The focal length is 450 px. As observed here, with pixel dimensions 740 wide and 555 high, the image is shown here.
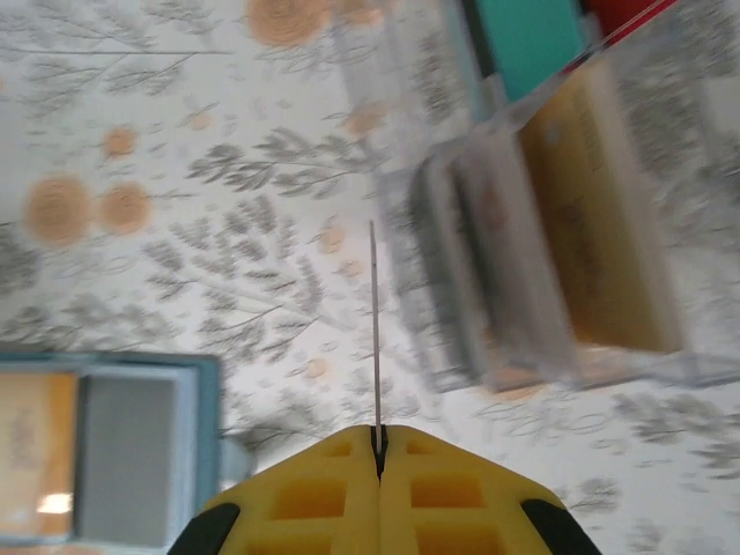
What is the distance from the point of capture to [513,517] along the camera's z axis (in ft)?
0.191

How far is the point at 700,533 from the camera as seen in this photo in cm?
20.9

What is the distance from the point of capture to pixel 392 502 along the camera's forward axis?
0.062 m

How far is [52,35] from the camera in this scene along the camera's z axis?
0.259 metres

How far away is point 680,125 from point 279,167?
7.90 inches

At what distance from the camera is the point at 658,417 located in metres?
0.213

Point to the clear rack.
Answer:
(555, 266)

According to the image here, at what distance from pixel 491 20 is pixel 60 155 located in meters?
0.249

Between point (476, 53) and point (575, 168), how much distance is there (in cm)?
11.3

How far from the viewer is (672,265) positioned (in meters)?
0.215

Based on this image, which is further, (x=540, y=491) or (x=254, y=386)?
(x=254, y=386)

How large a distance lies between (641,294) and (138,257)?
0.239m

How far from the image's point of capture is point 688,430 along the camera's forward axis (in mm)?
211

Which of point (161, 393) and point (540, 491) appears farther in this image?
point (161, 393)

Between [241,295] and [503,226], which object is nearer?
[503,226]

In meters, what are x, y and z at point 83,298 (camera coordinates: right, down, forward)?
(-0.163, 0.012, 0.251)

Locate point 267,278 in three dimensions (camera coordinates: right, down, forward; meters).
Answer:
(-0.056, 0.000, 0.239)

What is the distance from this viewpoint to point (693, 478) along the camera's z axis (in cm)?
21.0
